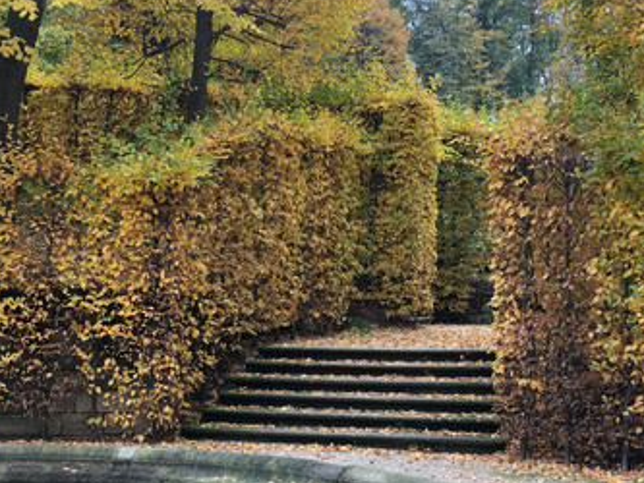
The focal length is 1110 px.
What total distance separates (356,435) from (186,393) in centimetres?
194

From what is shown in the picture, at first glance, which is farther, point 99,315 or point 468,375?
point 468,375

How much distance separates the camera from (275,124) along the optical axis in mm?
14009

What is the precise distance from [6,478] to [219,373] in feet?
16.1

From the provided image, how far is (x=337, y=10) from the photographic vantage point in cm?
1954

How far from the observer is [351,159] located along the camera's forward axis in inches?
672

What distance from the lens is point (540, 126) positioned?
10731 millimetres

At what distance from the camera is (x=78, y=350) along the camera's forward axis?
11250mm

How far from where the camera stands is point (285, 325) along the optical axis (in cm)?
1462

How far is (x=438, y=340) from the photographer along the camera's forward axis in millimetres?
15749

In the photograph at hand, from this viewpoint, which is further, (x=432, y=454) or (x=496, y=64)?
(x=496, y=64)

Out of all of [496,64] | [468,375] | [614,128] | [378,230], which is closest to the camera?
[614,128]

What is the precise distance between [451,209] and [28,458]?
13049 millimetres

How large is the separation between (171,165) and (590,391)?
4.67m

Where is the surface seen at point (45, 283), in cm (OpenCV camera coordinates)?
(-283, 43, 1124)

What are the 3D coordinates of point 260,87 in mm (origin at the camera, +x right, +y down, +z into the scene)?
(-1111, -2734, 19774)

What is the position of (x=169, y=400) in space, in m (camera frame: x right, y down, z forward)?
(-1.58, 1.65, 11.33)

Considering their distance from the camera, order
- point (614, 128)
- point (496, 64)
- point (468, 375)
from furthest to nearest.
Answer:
point (496, 64) → point (468, 375) → point (614, 128)

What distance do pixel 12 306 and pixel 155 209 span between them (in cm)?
177

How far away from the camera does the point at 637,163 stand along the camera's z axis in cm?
1023

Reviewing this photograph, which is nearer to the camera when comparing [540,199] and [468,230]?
[540,199]

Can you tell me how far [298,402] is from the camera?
12.4 metres

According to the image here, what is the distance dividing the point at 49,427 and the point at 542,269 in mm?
5222
